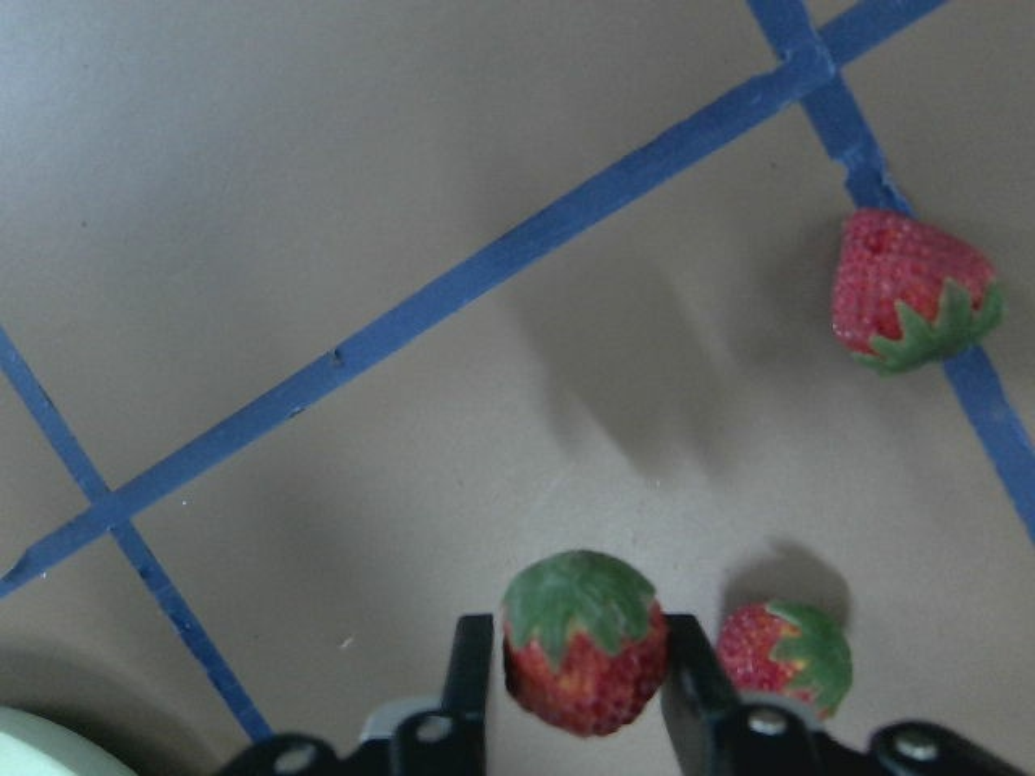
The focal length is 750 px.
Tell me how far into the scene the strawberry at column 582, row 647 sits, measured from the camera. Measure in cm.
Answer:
13.6 centimeters.
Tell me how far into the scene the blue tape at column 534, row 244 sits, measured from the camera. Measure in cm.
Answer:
18.9 centimeters.
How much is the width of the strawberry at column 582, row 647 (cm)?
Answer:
3.1 centimeters.
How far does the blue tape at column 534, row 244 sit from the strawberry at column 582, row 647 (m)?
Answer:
0.099 meters.
